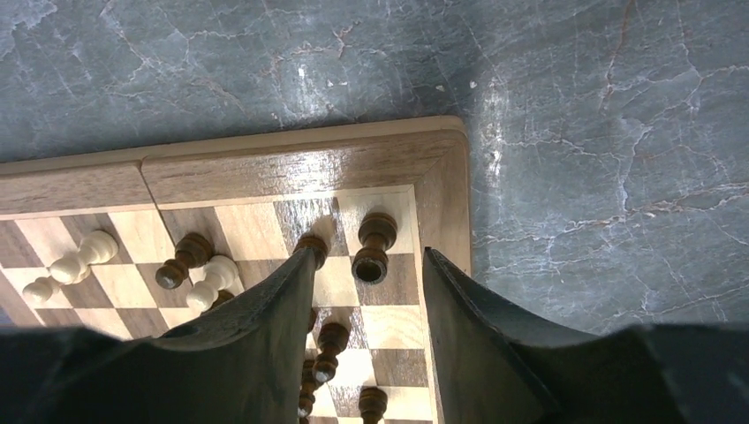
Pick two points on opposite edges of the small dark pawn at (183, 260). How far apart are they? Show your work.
Physical span ~ 2.8 cm
Edge pixels: (159, 285), (205, 239)
Span in pixels = sqrt((205 - 159)**2 + (285 - 239)**2) = 65 px
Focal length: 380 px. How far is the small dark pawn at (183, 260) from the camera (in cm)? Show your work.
Distance from the camera = focal length * physical span / span in pixels = 380 * 2.8 / 65 = 16.4 cm
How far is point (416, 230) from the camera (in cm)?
16.6
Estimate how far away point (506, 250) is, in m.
0.19
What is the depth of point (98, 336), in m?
0.04
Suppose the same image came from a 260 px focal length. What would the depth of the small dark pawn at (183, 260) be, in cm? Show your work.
Distance from the camera = focal length * physical span / span in pixels = 260 * 2.8 / 65 = 11.2 cm
